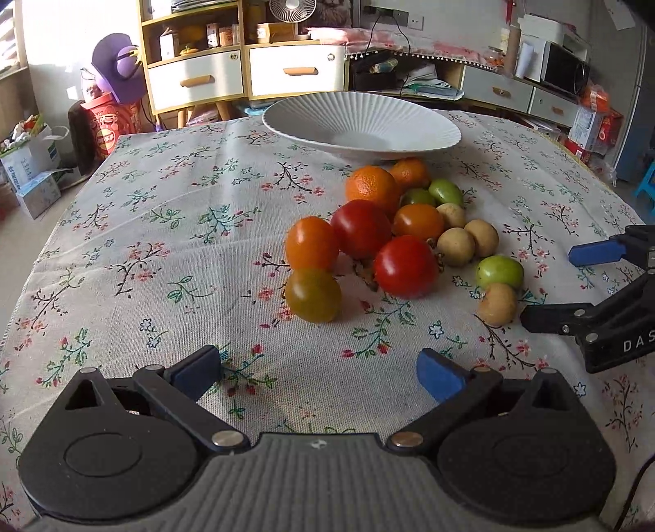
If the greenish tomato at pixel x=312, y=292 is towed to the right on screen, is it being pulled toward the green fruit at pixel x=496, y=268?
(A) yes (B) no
A
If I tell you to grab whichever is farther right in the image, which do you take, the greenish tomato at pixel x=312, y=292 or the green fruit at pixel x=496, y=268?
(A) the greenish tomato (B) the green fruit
B
